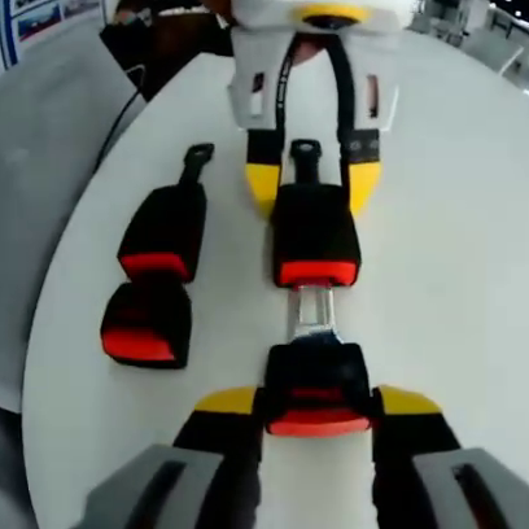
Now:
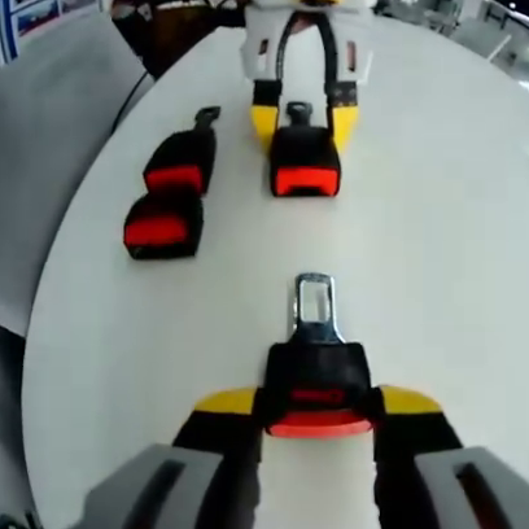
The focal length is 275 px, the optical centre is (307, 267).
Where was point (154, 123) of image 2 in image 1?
[142, 162]
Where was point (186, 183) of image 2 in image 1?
[168, 269]
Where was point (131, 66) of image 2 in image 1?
[119, 87]
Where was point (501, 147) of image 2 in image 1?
[526, 189]
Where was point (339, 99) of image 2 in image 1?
[357, 154]
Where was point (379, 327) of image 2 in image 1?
hidden
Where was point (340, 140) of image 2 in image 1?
[357, 206]
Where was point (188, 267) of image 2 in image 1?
[179, 377]
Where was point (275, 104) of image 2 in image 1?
[276, 161]
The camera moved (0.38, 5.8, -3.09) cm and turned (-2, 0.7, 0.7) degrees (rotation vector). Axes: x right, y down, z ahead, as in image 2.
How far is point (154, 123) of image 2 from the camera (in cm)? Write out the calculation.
Same point in image 1: (142, 162)
Lens distortion: too large to triangulate
Depth by eye ≈ 25.6 cm
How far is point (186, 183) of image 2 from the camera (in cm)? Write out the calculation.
Same point in image 1: (168, 269)
Lens distortion: too large to triangulate
Depth by eye ≈ 17.5 cm
